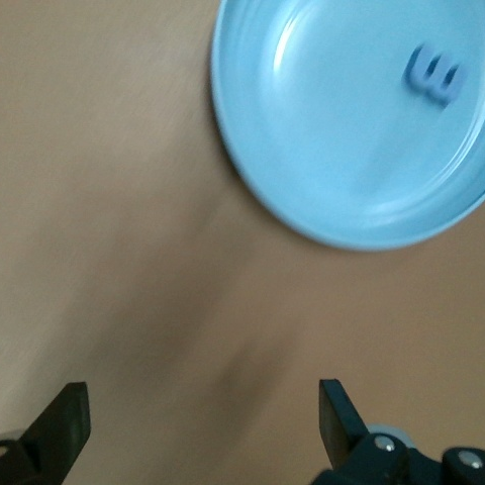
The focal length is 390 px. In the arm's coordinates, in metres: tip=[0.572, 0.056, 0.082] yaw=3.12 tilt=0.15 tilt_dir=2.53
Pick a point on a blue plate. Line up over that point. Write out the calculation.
Blue plate: pixel (375, 116)
Where the gripper would land: (194, 311)
Offset right in the image ≈ 0.113 m
Offset up in the image ≈ 0.118 m
Image right, in the arm's axes = (cos(yaw), sin(yaw)) = (cos(3.12), sin(3.12)) = (-1.000, 0.022)
Image up, in the arm's axes = (-sin(yaw), cos(yaw)) = (-0.022, -1.000)
Move = offset right * image right + offset up * image up = 0.113 * (-1.000, 0.022) + 0.118 * (-0.022, -1.000) = (-0.116, -0.116) m
New position = tip + move = (0.572, 0.056) + (-0.116, -0.116) = (0.456, -0.060) m
Distance to move = sqrt((-0.116)^2 + (-0.116)^2) = 0.164 m
Lined up to begin with (within 0.02 m)? 0.164 >= 0.02, so no
